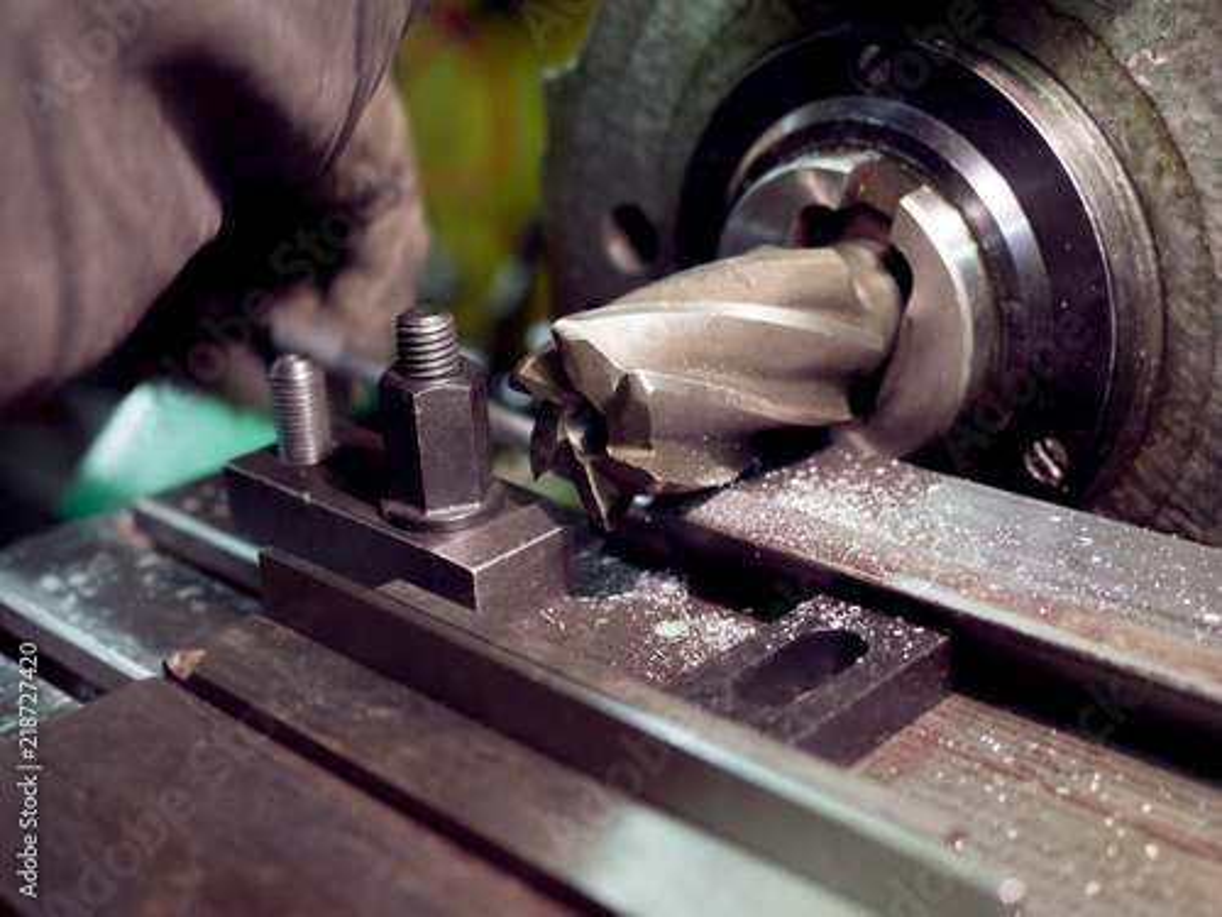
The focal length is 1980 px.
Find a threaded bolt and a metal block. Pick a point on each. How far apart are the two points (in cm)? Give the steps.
Threaded bolt: pixel (301, 412), depth ~ 48.6 cm
Metal block: pixel (387, 551), depth ~ 44.6 cm
Difference in the image plane ~ 4.1 cm
Depth difference = 48.6 - 44.6 = 4.0 cm
Total distance = sqrt(difference in the image plane**2 + depth difference**2) = sqrt(4.1**2 + 4.0**2) = 5.7 cm
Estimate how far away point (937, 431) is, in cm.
48.2
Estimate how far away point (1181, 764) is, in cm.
39.3
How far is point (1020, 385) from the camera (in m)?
0.477
